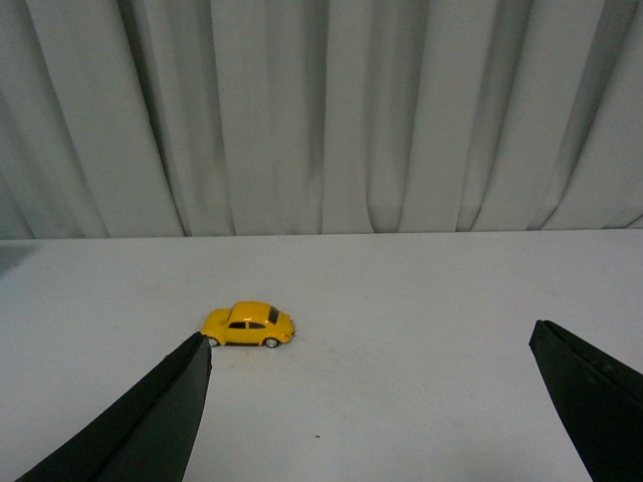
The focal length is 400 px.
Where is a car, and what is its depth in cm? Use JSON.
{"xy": [253, 321], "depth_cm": 41.2}
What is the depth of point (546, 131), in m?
0.537
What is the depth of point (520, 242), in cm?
67.9
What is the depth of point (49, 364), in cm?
44.4
